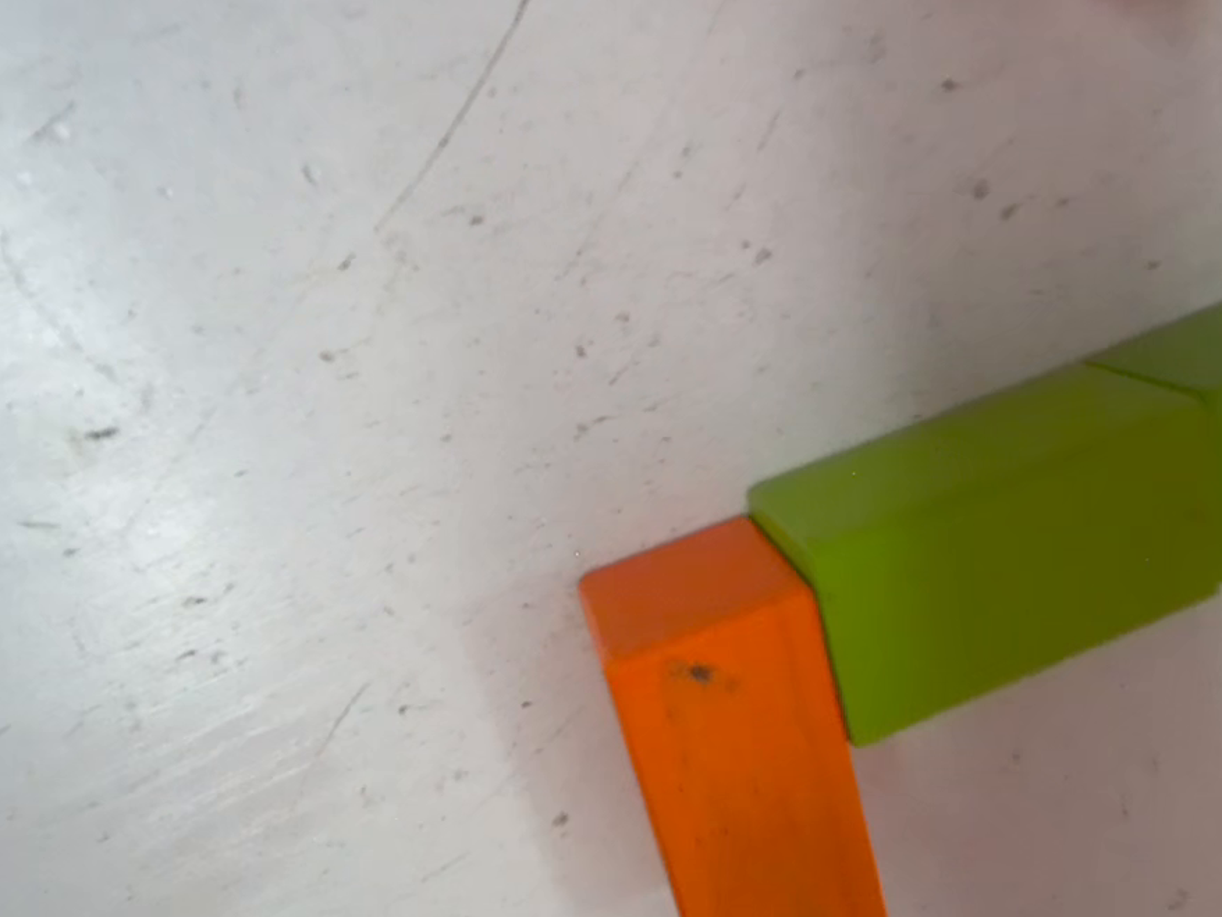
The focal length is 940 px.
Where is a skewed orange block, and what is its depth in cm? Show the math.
Position in the image: (702, 612)
Opposite edges: (643, 794), (845, 732)
Size in pixels = sqrt((845 - 643)^2 + (794 - 732)^2) = 211 px
Physical size ≈ 2.9 cm
Depth = focal length * physical size / size in pixels = 940 * 2.9 / 211 = 12.9 cm
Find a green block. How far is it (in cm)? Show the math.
Position in the image: (1000, 536)
Opposite edges: (820, 610), (1213, 439)
Size in pixels = sqrt((1213 - 820)^2 + (610 - 439)^2) = 429 px
Physical size ≈ 6.1 cm
Depth = focal length * physical size / size in pixels = 940 * 6.1 / 429 = 13.4 cm
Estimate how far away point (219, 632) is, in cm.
13.9
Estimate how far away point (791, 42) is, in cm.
13.5
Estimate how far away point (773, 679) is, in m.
0.13
